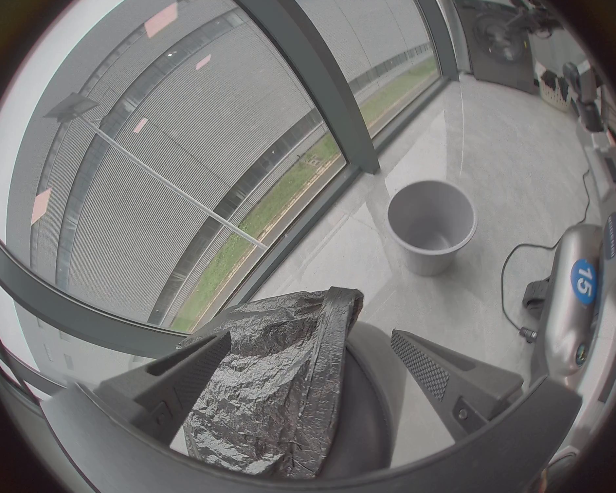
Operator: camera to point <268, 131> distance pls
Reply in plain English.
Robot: Estimated at 533 mm.
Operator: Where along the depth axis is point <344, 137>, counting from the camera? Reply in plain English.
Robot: The depth is 650 mm.
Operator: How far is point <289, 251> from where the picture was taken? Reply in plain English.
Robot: Around 795 mm.
